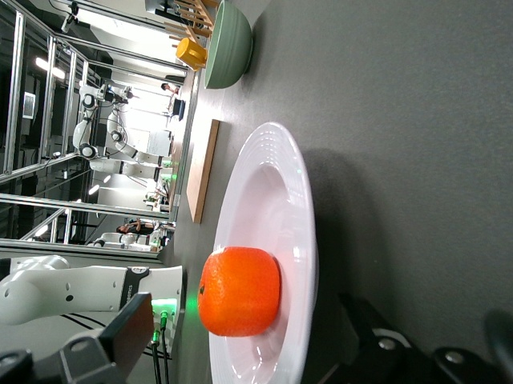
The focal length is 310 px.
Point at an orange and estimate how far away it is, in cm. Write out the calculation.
Location: (240, 290)
Opposite edges: (239, 246), (239, 336)
Size in pixels = 336 − 246 = 90 px
True size ≈ 6.6 cm
Distance = focal length × true size / size in pixels = 310 × 6.6 / 90 = 22.7 cm
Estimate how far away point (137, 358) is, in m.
0.13
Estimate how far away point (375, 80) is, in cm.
17.2
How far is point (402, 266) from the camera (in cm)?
13.3
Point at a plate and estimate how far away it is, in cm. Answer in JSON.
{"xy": [272, 160], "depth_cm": 22.1}
